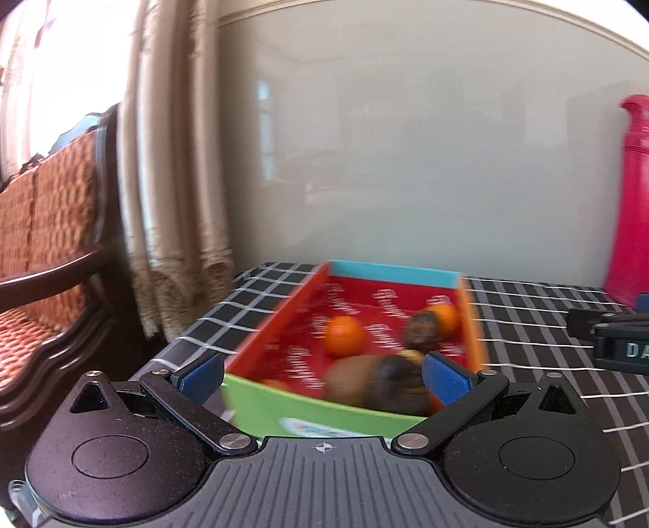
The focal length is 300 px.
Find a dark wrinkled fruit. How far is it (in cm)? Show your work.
Position in the image: (420, 334)
Endpoints: (417, 350), (428, 310)
Span in the image = sqrt((428 - 417)^2 + (350 - 310)^2) = 41 px
Physical span: about 4.1 cm
Depth = focal length * physical span / span in the image = 300 * 4.1 / 41 = 30.0 cm
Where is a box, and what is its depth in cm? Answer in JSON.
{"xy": [284, 351], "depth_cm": 27.3}
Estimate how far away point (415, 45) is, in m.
0.397
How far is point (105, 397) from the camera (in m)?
0.067
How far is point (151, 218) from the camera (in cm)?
46.8
